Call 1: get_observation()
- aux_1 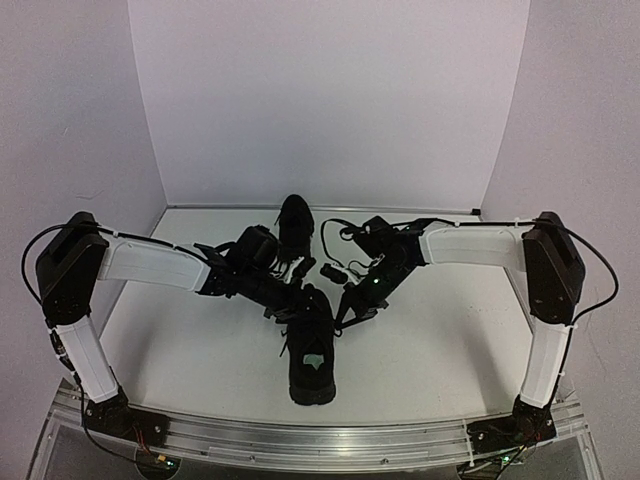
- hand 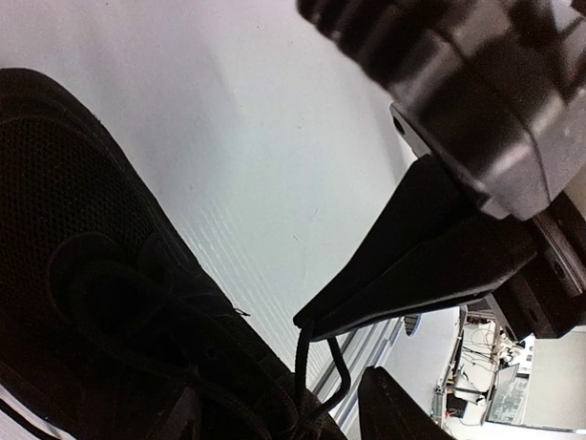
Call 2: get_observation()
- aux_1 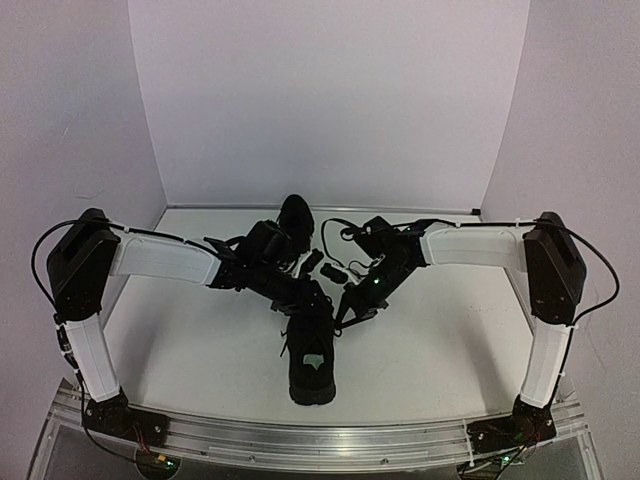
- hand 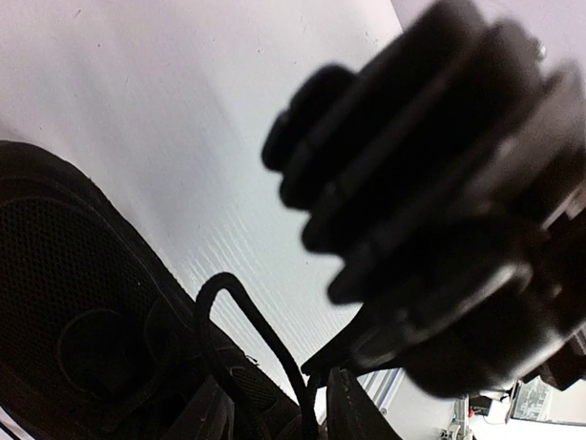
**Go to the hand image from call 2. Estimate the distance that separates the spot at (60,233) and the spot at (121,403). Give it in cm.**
5.5 cm.

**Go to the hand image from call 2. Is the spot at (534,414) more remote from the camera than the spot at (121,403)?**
Yes.

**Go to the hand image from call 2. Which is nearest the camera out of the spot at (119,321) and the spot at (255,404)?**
The spot at (119,321).

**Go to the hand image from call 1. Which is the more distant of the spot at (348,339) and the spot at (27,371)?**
The spot at (348,339).

